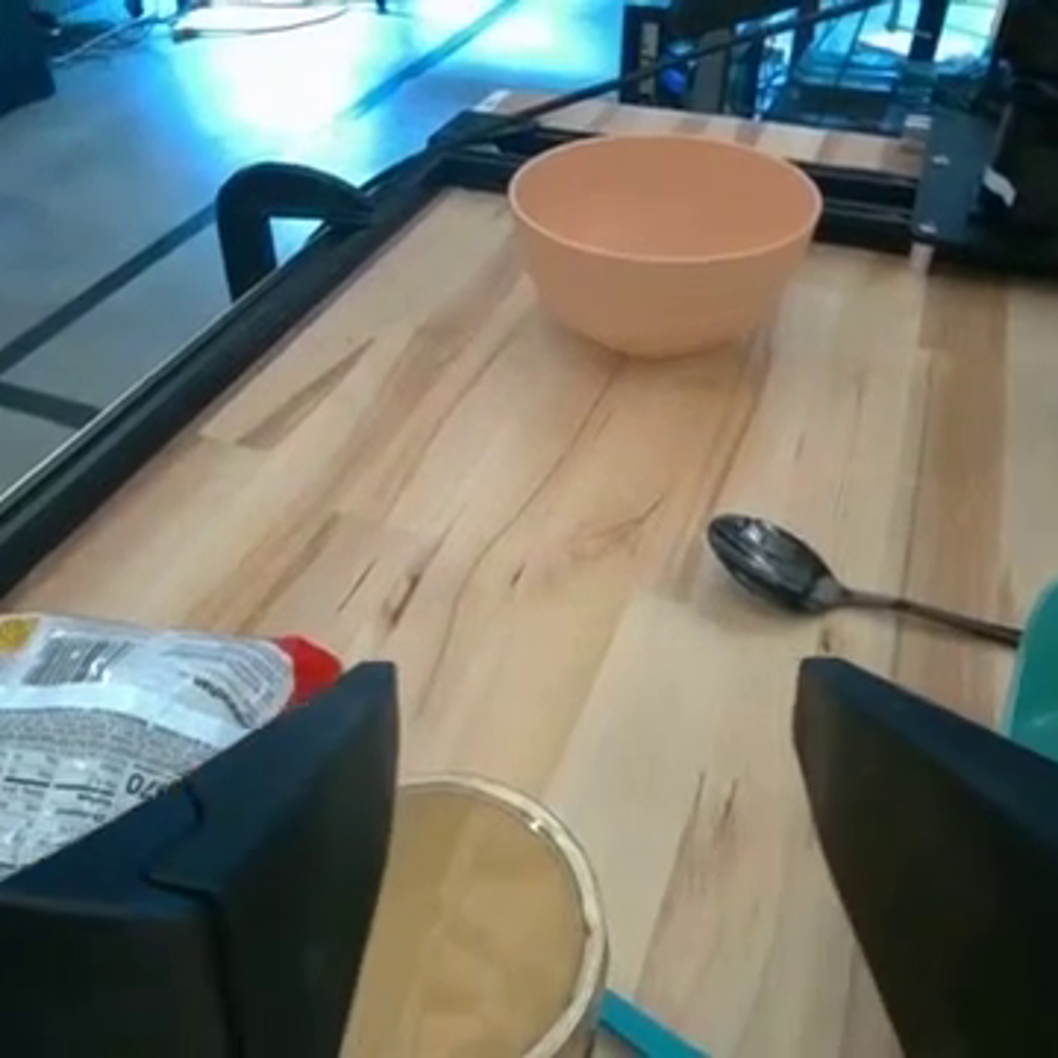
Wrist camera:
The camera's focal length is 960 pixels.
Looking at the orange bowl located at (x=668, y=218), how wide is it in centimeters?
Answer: 13.0 cm
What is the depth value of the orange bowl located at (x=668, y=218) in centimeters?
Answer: 52.3 cm
